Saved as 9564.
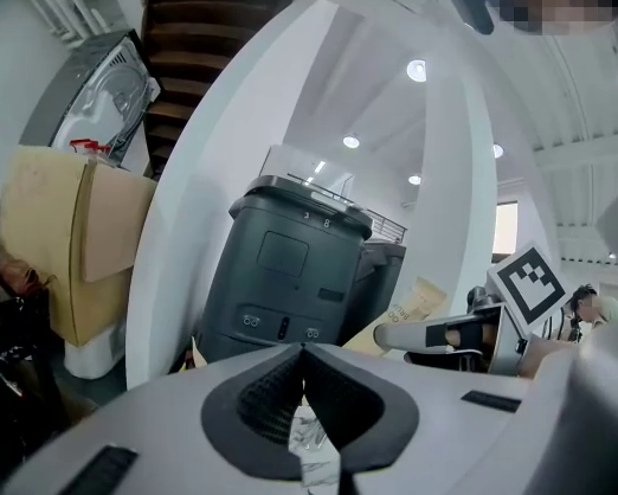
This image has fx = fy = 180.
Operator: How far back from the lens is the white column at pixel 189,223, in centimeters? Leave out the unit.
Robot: 52.5
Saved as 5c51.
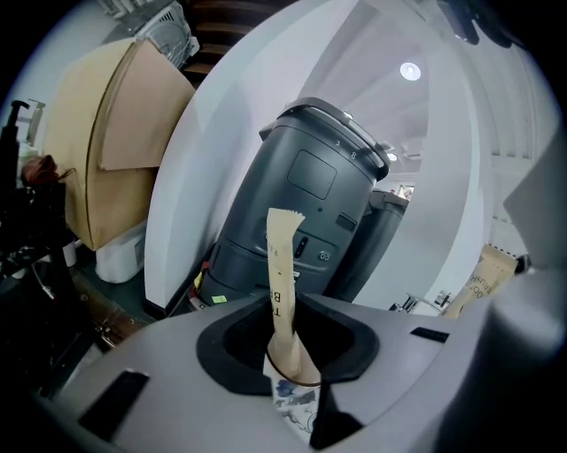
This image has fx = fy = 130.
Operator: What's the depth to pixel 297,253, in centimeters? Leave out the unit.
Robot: 49.2
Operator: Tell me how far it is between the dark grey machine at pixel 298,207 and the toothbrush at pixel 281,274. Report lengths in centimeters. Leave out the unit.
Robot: 37.4
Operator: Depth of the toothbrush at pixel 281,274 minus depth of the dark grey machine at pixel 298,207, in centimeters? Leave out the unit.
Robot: -35.7
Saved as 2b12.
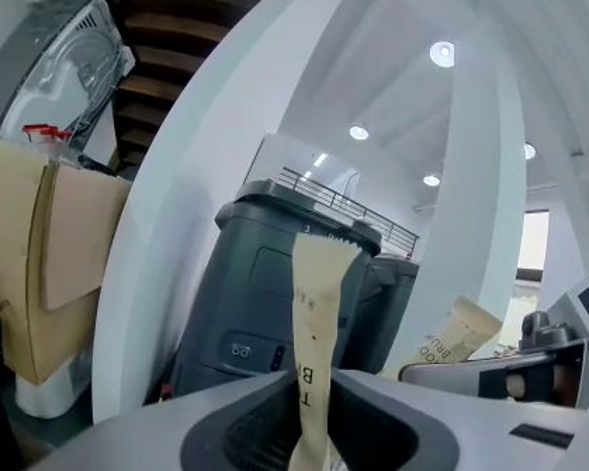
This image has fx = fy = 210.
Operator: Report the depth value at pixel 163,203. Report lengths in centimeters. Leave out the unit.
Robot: 47.0
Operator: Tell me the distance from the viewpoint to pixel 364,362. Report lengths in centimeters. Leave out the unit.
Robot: 83.7
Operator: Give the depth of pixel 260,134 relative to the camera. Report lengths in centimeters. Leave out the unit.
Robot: 169.0
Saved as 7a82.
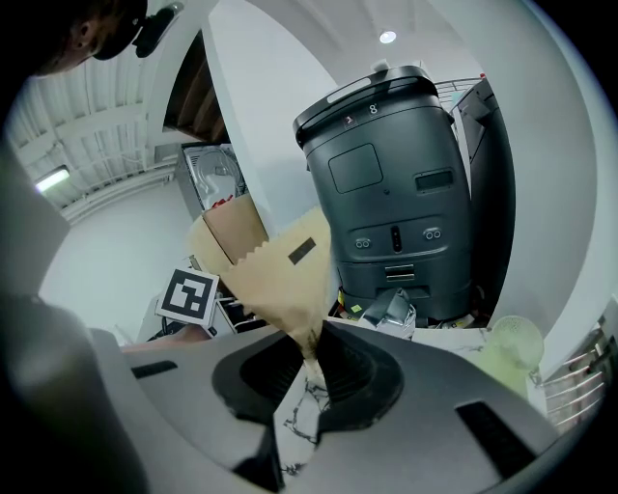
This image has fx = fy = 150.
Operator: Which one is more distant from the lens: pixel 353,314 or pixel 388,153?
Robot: pixel 353,314
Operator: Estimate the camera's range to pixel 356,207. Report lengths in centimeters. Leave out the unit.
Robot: 46.7
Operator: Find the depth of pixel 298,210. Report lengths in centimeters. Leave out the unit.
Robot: 70.0
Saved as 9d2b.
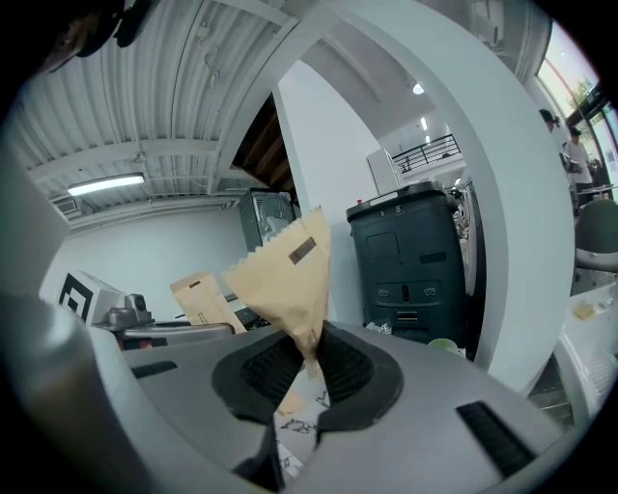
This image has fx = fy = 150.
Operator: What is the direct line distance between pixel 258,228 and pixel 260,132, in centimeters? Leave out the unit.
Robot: 125.9
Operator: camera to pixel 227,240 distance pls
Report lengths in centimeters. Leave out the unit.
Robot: 296.5
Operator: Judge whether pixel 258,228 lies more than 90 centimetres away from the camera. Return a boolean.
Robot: True
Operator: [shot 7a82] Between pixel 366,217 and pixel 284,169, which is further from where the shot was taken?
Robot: pixel 284,169
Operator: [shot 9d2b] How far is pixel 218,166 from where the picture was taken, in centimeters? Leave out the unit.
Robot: 180.6
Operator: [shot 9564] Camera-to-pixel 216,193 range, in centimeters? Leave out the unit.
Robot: 69.4
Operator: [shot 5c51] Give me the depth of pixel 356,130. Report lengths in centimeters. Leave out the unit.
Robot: 35.0
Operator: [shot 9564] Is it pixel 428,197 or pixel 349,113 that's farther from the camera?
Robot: pixel 349,113
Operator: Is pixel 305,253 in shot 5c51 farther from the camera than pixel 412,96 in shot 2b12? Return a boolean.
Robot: False
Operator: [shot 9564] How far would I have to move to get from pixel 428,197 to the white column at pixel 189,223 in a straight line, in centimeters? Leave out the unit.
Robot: 86.5
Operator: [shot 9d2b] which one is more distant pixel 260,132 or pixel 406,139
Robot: pixel 406,139
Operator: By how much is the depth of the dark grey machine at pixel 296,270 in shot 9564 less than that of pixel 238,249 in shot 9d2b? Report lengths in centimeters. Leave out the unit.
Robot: 247.4
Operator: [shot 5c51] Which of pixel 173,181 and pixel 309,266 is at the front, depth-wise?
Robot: pixel 173,181
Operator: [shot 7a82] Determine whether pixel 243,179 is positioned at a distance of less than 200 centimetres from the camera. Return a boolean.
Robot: True
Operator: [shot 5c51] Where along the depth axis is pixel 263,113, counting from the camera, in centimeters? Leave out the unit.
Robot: 67.3
